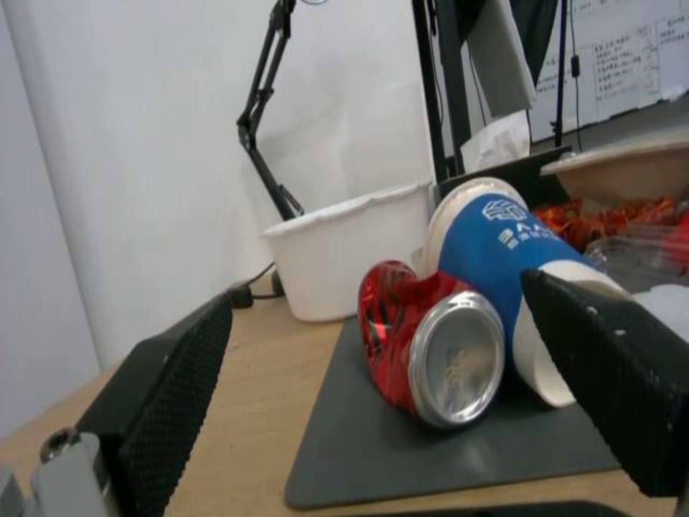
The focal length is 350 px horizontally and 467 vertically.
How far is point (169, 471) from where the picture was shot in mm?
85

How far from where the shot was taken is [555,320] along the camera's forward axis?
3.82 inches

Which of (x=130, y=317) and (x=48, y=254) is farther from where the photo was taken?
(x=130, y=317)

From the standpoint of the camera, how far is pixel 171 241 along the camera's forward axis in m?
0.841

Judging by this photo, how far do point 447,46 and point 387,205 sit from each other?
0.594 metres

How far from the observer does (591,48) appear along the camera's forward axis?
2.195 metres

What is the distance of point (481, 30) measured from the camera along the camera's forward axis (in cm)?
128.2

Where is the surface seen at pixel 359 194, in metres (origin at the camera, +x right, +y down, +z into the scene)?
(0.031, -0.106, 0.719)

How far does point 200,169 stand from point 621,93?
2.623 metres

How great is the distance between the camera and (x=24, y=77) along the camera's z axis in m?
0.818

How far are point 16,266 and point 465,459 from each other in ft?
3.074

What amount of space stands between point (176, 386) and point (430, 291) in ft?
0.561

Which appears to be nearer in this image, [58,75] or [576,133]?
[58,75]

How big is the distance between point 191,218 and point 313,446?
726 mm

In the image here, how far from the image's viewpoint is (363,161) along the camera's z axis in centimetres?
70.6

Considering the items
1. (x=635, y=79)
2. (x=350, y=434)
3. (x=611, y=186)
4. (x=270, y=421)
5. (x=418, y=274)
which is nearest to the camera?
(x=350, y=434)

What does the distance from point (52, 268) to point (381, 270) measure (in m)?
0.874

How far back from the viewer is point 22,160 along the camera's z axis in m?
0.768

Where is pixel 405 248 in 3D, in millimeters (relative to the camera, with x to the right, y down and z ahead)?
(67, -12, 379)

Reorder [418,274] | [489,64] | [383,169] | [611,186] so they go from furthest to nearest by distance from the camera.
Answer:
[489,64]
[383,169]
[611,186]
[418,274]

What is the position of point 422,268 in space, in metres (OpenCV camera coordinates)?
(0.060, 0.003, 0.271)

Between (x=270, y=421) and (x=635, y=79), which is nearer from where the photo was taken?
(x=270, y=421)

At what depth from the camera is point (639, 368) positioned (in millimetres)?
69
